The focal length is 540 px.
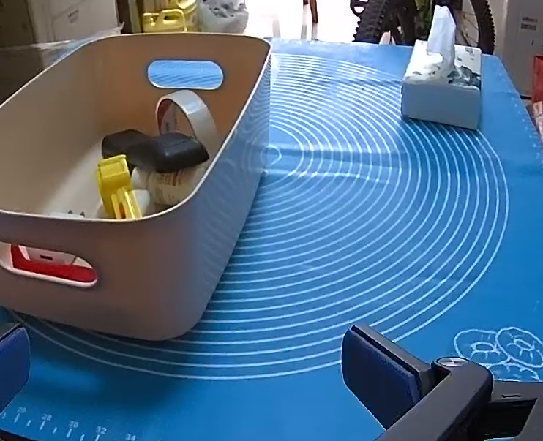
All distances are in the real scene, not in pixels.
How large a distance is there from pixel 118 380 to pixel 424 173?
0.345 metres

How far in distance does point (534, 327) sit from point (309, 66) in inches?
19.34

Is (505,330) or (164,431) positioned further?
(505,330)

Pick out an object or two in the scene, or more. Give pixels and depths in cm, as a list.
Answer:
- tissue box (441, 86): 57.2 cm
- black brush (156, 148): 44.5 cm
- beige plastic bin (198, 248): 33.1 cm
- blue mat (379, 205): 48.4 cm
- tape roll (191, 114): 46.9 cm

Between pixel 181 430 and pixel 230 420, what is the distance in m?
0.030

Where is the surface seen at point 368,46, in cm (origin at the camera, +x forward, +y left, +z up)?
(79.5, -15.2, 26.1)

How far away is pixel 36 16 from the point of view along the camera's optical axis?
3.644ft

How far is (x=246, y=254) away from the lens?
43.9cm

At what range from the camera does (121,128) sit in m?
0.574

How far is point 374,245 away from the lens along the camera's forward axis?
1.457 feet

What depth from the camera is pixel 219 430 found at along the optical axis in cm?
31.2

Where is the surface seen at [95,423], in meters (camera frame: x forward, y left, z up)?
(0.313, 0.107, -0.128)

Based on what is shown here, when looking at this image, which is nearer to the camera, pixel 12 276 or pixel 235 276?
pixel 12 276

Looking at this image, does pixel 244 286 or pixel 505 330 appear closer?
pixel 505 330

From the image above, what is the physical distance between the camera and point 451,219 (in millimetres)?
467

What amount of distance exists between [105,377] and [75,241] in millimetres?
102

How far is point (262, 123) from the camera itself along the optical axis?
0.456 m

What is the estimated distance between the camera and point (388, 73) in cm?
71.2
